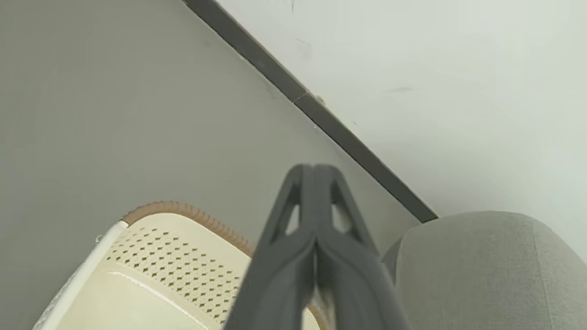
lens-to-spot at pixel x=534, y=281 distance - 0.608 m
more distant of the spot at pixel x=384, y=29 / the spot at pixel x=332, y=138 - The spot at pixel x=332, y=138
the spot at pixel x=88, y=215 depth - 0.577 m
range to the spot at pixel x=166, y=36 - 0.790 m
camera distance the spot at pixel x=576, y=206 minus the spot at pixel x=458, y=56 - 0.173 m
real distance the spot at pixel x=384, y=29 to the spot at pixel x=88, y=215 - 0.583 m
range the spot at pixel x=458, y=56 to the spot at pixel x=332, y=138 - 0.345 m
